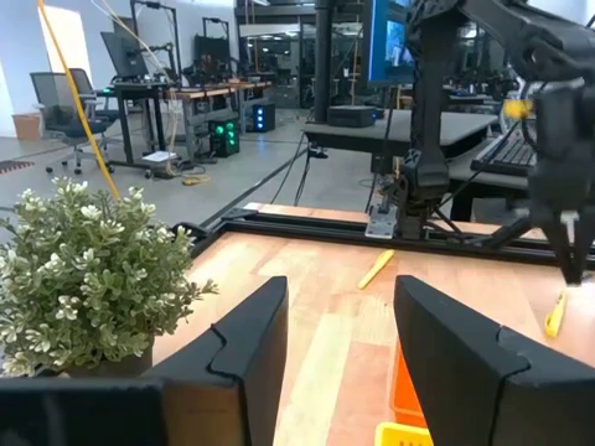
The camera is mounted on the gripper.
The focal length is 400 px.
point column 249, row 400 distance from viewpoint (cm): 6.4
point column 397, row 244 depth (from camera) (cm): 73.9
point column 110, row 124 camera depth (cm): 460.3
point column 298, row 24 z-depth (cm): 521.7
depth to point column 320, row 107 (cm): 123.1
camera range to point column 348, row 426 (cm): 37.5
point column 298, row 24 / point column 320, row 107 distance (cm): 457.0
